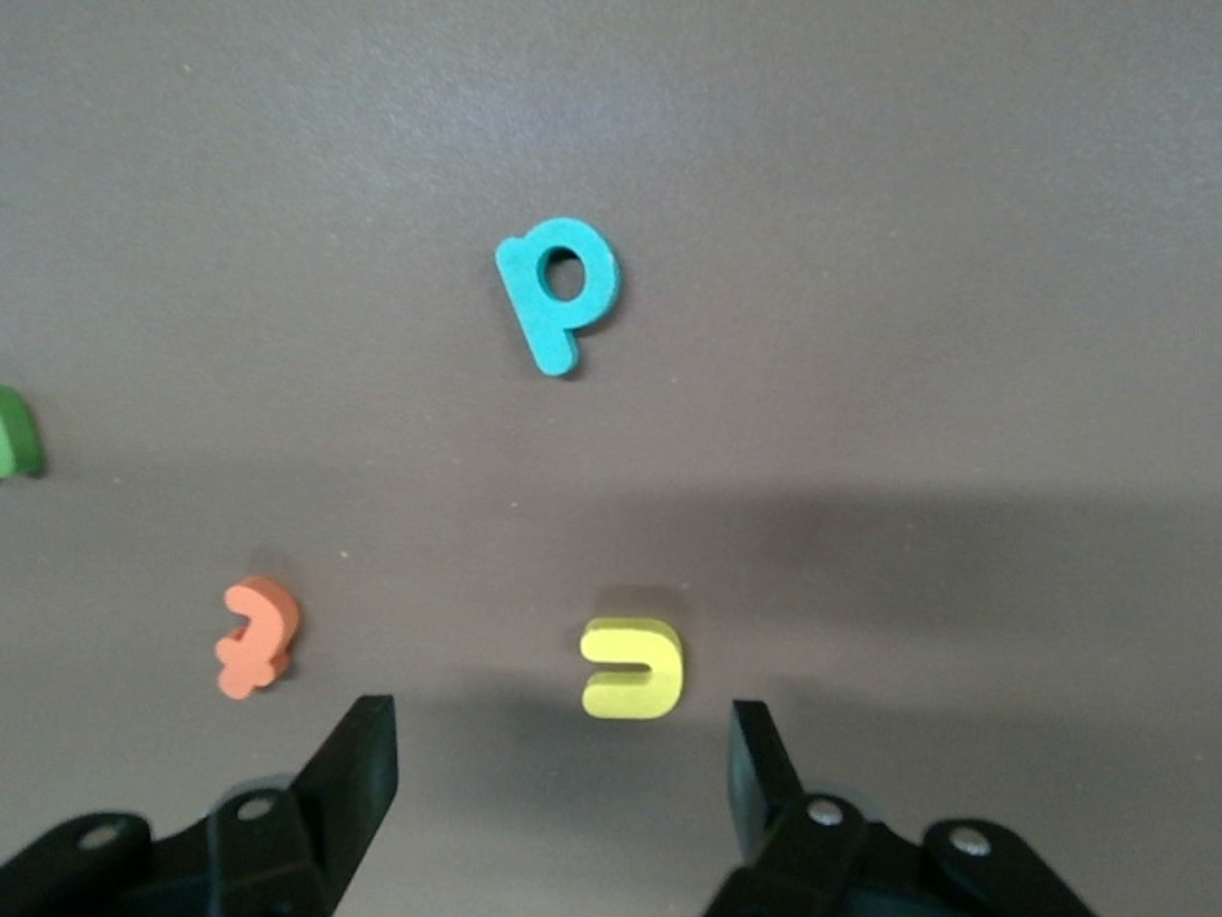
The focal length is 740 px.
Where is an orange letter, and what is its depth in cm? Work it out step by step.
Pixel: (254, 637)
Endpoints: (247, 697), (268, 577)
Apparent size = √((268 - 247)² + (697 - 577)²) = 122 px
True size ≈ 3.1 cm
Distance = focal length × true size / apparent size = 740 × 3.1 / 122 = 18.8 cm
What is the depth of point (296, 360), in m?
0.18
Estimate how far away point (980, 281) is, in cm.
16.1
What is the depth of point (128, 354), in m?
0.19
